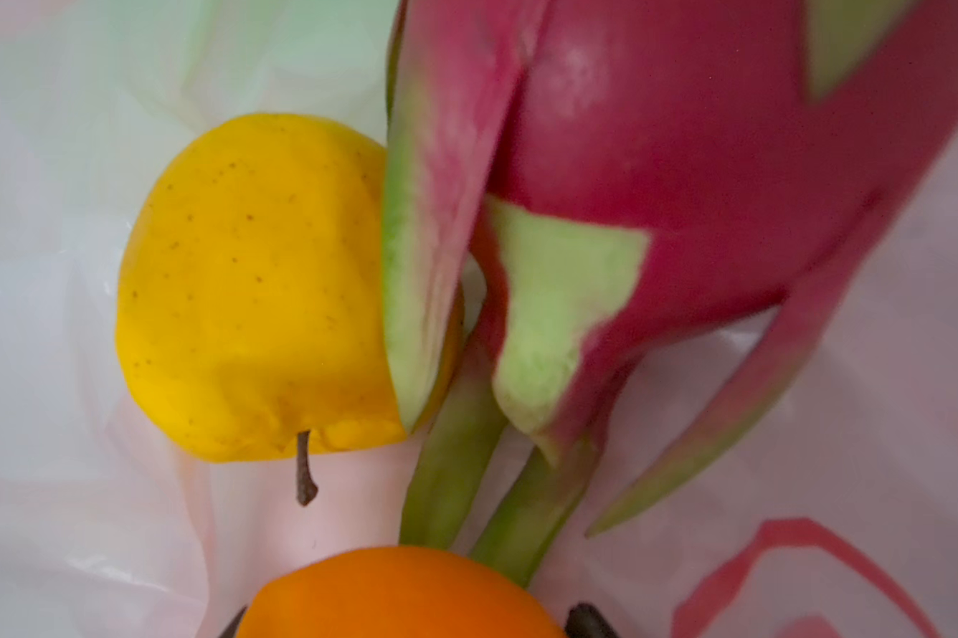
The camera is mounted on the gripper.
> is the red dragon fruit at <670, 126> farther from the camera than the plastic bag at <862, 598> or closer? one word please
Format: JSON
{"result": "closer"}
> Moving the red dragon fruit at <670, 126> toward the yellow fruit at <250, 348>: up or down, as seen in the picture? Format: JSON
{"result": "down"}
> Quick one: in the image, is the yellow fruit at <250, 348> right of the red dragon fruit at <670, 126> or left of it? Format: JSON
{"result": "left"}
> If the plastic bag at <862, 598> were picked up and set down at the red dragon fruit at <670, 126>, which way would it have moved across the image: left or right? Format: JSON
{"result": "left"}
